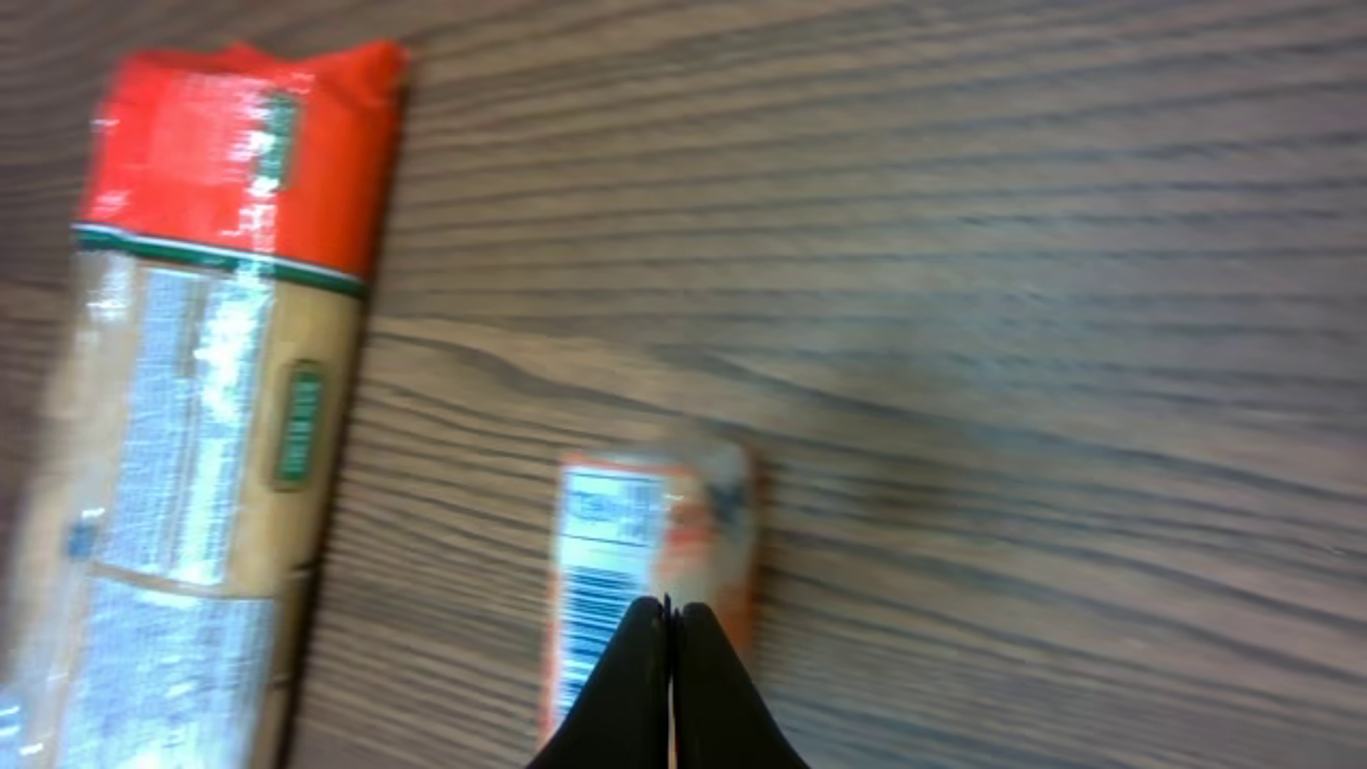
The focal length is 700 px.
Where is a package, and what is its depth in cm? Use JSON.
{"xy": [163, 558], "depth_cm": 16.6}
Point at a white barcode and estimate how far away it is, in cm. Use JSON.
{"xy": [601, 590], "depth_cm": 10.8}
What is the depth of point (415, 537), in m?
0.183
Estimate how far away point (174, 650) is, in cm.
16.5
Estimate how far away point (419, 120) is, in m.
0.196
